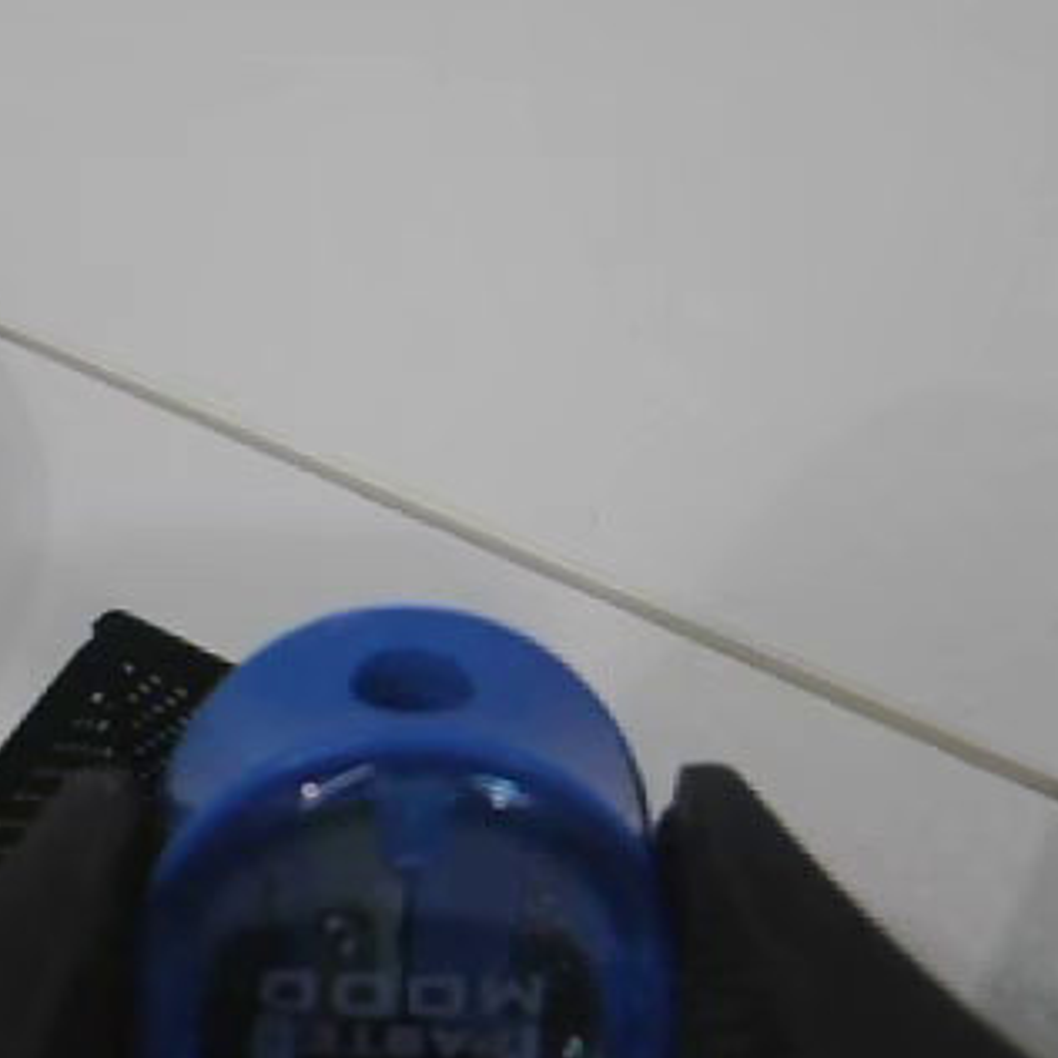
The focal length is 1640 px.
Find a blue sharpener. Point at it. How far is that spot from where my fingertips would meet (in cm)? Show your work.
Where the fingertips would meet: pixel (391, 812), depth ~ 12.1 cm
Blue sharpener: pixel (403, 888), depth ~ 9.9 cm
Ahead = object depth - fingertip depth = 9.9 - 12.1 = -2.2 cm
Right of the fingertips ~ 0.1 cm
Down from the fingertips ~ 0.0 cm
Straight-line distance = sqrt(ahead**2 + right**2 + down**2) = sqrt((-2.2)**2 + 0.1**2 + 0.0**2) = 2.2 cm
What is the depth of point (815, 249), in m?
0.36
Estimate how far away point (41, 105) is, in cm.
38.3
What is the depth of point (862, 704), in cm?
29.0
